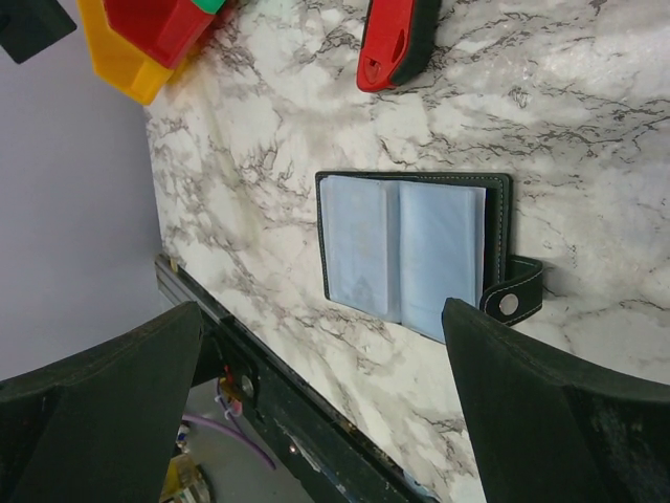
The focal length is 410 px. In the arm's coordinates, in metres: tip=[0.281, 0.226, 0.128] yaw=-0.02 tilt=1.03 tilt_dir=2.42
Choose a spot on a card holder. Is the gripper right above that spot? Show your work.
Card holder: at (506, 304)
Where the gripper would land: (479, 257)
Offset right in the image ≈ 0.026 m
Offset up in the image ≈ -0.012 m
Image right, in the arm's axes = (cos(yaw), sin(yaw)) = (cos(-0.02), sin(-0.02)) = (1.000, -0.020)
Image up, in the arm's axes = (-sin(yaw), cos(yaw)) = (0.020, 1.000)
Move = offset right × image right + offset up × image up = 0.026 × (1.000, -0.020) + (-0.012) × (0.020, 1.000) = (0.026, -0.013) m
New position = tip + move = (0.281, 0.226) + (0.026, -0.013) = (0.307, 0.213) m
Distance to move = √(0.026² + (-0.013)²) = 0.029 m
Lined up (within 0.02 m)? 0.029 ≥ 0.02, so no
